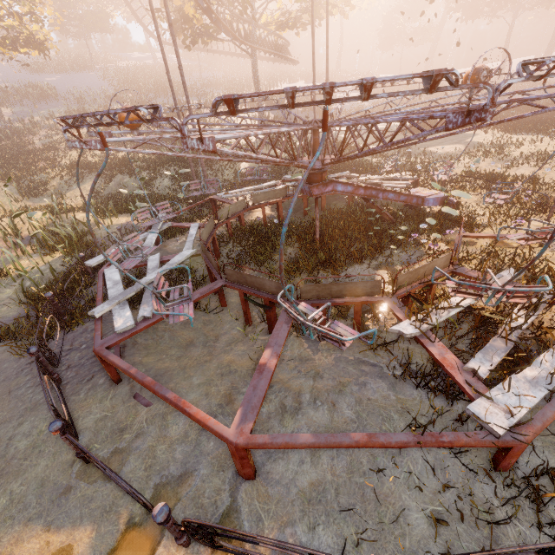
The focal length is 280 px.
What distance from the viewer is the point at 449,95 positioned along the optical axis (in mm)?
6754

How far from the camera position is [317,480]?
362 centimetres

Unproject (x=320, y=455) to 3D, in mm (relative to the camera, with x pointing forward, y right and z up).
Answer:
(3848, 595, -2471)

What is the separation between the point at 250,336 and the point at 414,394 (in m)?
3.20

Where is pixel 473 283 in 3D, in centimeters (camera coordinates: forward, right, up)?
(377, 267, -8)

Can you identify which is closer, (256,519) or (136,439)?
(256,519)

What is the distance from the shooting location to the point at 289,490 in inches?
141

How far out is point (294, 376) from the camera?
5.01 metres

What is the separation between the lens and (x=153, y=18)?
1240 centimetres

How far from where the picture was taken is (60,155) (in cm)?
2173

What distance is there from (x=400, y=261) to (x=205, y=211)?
9770 millimetres

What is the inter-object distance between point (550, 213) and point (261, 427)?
407 inches

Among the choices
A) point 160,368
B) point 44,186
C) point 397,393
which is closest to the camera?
point 397,393

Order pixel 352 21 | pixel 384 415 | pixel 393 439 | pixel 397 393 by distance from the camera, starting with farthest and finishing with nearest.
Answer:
1. pixel 352 21
2. pixel 397 393
3. pixel 384 415
4. pixel 393 439

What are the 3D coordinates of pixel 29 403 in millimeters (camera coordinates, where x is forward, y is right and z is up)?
(5039, -4512, -2291)

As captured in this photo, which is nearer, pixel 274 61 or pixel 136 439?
pixel 136 439

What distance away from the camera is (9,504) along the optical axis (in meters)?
3.74

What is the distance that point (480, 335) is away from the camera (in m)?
4.84

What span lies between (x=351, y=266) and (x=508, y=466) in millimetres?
4907

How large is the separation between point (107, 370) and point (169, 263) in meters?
2.77

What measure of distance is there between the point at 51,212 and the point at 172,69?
55.4 m

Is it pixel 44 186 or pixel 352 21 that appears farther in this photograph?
pixel 352 21

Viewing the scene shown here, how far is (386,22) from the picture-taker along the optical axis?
5131cm
